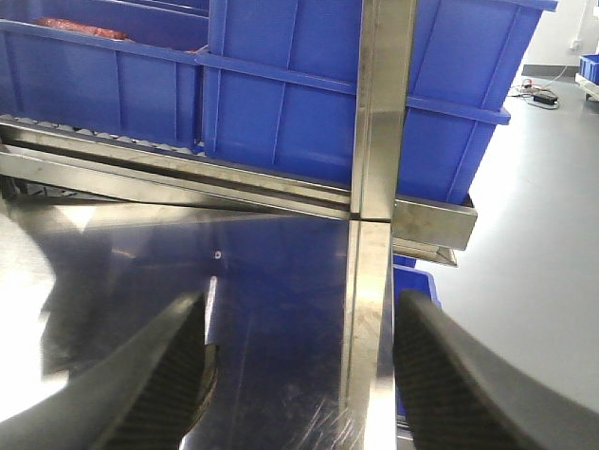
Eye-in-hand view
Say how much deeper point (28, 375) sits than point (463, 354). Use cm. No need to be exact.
35 cm
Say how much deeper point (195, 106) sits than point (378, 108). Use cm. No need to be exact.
18 cm
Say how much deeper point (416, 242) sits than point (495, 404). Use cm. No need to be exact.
69 cm
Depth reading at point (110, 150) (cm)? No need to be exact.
75 cm
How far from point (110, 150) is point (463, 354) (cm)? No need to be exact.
76 cm
